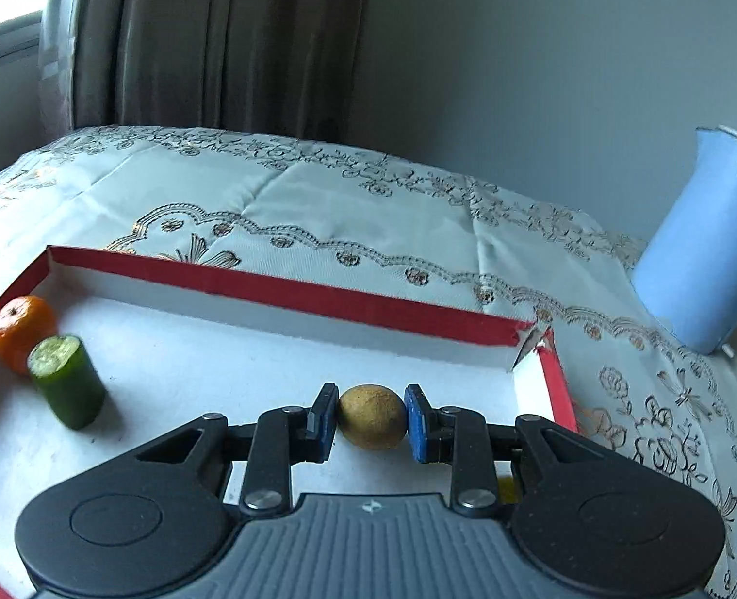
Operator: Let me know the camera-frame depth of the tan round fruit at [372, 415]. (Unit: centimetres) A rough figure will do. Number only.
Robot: 12
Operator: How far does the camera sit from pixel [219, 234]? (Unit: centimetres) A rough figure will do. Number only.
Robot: 27
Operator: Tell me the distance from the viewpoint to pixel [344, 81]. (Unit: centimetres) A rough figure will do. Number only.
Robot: 103
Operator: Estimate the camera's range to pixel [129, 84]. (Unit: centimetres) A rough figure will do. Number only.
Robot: 49
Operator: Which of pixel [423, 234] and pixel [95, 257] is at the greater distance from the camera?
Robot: pixel [423, 234]
